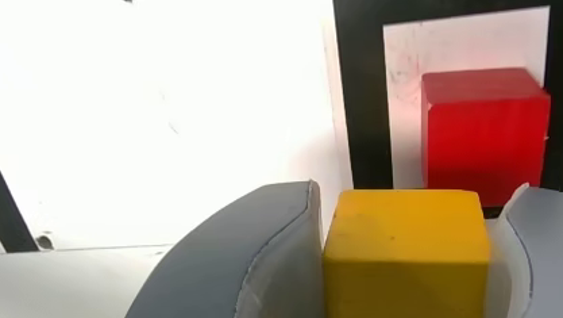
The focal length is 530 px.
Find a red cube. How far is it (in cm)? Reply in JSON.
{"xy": [485, 126], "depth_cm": 18.0}
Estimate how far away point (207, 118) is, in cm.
22.9
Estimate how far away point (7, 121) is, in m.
0.239
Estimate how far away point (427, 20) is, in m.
0.199
